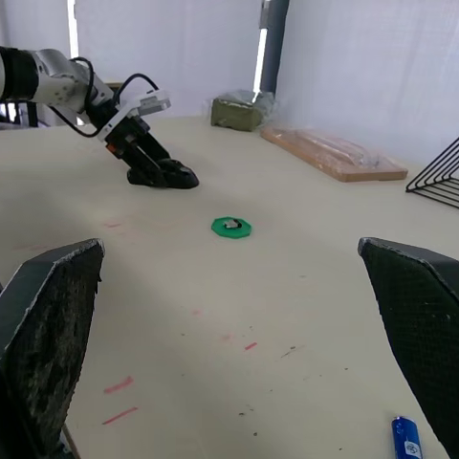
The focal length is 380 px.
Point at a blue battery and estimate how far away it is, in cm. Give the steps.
Position in the image: (407, 445)
Edges: (394, 440), (418, 436)
Size in the image = sqrt((418 - 394)^2 + (440 - 436)^2) = 24 px
Physical size: about 1.3 cm
Distance = focal length * physical size / size in the image = 380 * 1.3 / 24 = 20.6 cm
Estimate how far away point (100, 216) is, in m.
0.445
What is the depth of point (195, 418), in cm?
21.7
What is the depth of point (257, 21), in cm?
110.2
